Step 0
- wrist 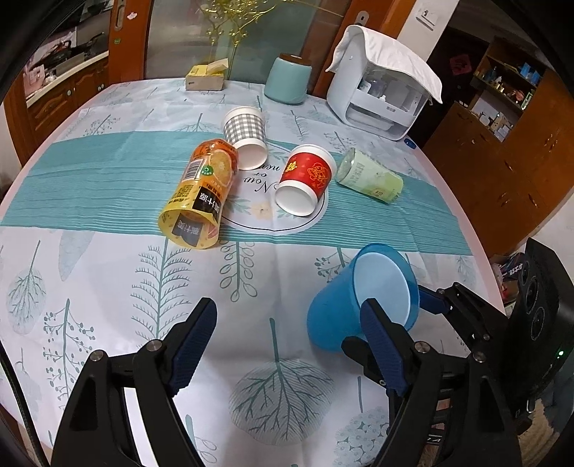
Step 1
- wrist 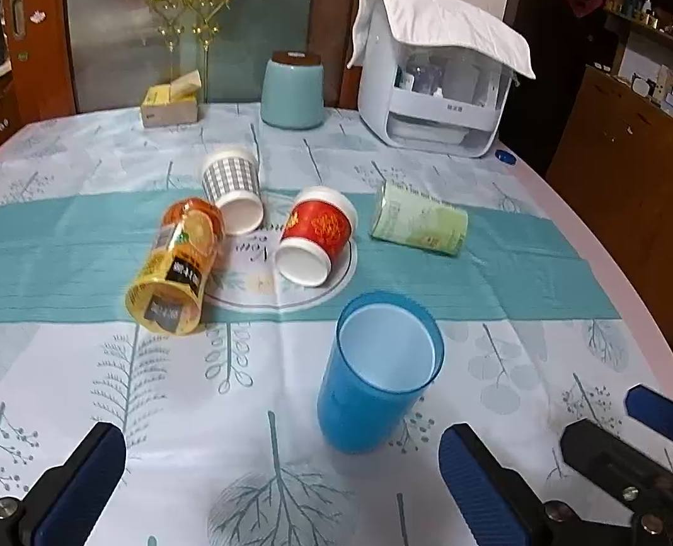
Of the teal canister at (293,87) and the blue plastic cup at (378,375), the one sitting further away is the teal canister.
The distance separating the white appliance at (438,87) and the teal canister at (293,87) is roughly 0.252 m.
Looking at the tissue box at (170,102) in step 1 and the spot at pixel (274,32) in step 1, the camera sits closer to the tissue box at (170,102) in step 1.
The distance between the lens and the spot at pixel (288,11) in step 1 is 0.684 m.
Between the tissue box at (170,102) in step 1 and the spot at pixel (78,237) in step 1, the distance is 0.347 m.
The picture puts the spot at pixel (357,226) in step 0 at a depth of 0.311 m.
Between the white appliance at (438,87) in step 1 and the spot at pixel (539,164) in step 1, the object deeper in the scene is the spot at pixel (539,164) in step 1.
